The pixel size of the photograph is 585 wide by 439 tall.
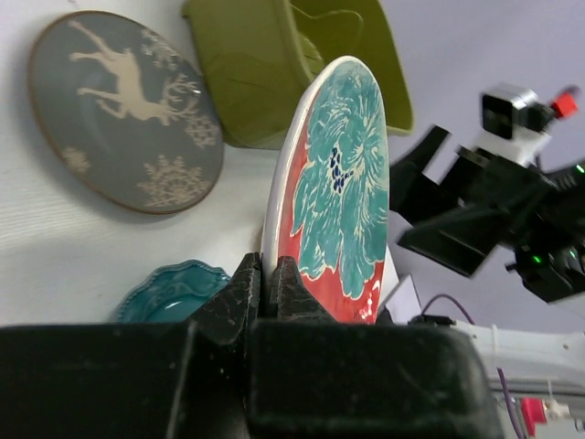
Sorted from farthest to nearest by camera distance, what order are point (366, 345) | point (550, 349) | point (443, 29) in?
point (443, 29) > point (550, 349) > point (366, 345)

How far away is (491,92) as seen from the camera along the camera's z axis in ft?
1.09

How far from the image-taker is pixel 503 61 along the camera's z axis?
2.333 feet

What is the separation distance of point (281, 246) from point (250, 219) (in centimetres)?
36.4

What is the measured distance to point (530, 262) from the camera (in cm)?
39.0

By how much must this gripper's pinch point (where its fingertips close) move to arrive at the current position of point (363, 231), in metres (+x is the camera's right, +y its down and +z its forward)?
(0.058, -0.011, 0.093)

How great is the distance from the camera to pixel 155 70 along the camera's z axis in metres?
0.41

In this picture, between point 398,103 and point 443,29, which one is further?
point 443,29

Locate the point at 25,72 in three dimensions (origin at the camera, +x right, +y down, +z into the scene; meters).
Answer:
(-0.226, -0.130, 0.308)

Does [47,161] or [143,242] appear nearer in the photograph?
[47,161]

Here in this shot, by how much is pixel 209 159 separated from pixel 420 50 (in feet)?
1.97

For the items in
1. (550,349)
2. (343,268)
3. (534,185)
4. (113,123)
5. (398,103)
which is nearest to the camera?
(343,268)

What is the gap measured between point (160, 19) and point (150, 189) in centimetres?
23.3

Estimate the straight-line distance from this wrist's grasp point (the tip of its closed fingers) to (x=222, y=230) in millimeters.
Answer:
311

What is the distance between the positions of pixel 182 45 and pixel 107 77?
139 millimetres

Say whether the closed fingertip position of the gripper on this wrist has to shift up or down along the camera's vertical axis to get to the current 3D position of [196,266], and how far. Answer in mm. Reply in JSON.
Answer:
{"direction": "down", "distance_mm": 30}

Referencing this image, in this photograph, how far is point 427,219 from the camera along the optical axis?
0.37 m

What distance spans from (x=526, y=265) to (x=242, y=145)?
37.9 cm

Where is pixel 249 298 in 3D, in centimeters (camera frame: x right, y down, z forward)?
(-1.0, 2.0, 9.7)

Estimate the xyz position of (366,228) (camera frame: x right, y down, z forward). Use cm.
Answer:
(5.5, 0.4, 24.5)

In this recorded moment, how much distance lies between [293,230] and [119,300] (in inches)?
9.30

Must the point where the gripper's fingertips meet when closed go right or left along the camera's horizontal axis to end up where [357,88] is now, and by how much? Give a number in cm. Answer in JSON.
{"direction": "right", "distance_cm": 4.4}

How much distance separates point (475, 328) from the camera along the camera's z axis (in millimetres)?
581

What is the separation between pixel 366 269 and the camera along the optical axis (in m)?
0.25

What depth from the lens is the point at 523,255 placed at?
39.5 cm

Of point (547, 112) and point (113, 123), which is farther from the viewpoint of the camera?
point (113, 123)

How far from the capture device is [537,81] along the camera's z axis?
690 mm
